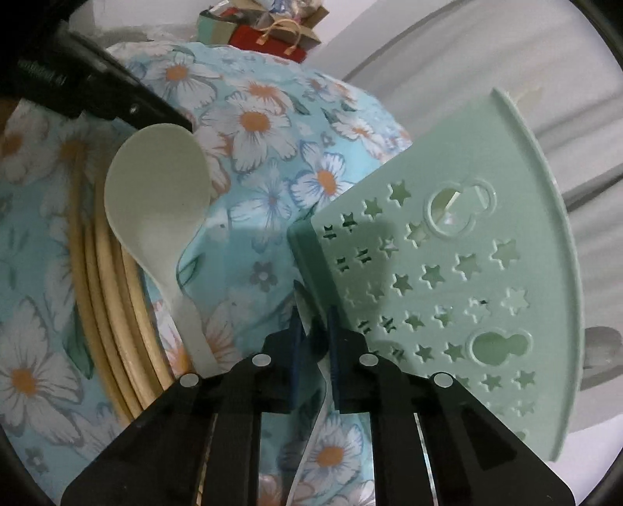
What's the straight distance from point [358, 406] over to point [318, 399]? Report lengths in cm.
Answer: 5.6 centimetres
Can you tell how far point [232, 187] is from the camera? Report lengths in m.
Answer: 0.105 metres
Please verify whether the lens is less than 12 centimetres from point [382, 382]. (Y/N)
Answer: Y
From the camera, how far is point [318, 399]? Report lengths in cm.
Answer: 10.8 centimetres
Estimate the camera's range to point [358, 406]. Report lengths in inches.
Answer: 2.4 inches
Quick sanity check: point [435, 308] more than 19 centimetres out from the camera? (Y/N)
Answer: N
